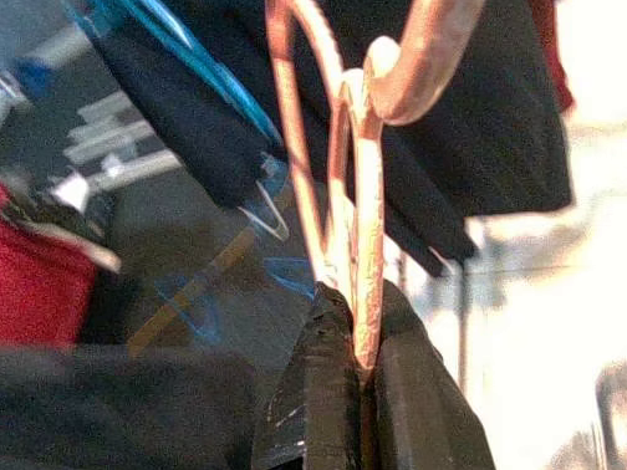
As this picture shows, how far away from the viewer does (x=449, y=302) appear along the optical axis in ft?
3.11

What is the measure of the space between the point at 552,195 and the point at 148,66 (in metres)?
0.59

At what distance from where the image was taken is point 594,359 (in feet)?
2.62

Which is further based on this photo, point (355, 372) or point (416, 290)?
point (416, 290)

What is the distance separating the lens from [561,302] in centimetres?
86.3

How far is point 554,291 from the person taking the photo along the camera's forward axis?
87.7cm

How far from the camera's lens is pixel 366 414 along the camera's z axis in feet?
0.23

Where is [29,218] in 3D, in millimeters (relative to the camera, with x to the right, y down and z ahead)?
(-636, -37, 1109)

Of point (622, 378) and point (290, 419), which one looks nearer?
point (290, 419)

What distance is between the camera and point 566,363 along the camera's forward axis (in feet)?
2.67

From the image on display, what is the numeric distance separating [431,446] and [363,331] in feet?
0.07

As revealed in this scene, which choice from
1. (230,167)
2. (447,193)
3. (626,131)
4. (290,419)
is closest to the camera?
(290,419)

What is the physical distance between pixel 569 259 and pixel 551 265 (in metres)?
0.03

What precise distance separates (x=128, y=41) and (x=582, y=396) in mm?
793

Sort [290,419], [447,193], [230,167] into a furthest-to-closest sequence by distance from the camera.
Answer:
1. [447,193]
2. [230,167]
3. [290,419]

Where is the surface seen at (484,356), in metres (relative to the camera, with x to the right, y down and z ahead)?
(0.298, 0.212, 0.881)

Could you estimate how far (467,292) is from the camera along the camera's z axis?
0.94 m

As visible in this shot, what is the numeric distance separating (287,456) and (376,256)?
0.03m

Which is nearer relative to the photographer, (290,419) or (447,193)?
(290,419)

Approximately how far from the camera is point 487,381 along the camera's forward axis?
33.91 inches

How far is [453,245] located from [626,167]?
406 mm

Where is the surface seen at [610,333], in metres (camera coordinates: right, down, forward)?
(0.470, 0.157, 0.806)

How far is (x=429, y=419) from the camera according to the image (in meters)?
0.06
